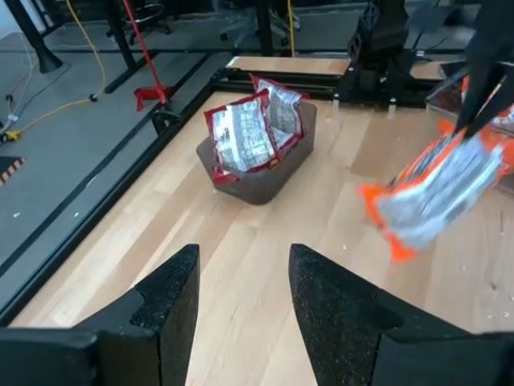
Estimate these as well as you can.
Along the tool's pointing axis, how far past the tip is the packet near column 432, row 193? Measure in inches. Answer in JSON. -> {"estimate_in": 8.3}
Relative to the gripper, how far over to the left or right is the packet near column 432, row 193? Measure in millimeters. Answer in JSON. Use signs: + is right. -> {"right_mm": 199}
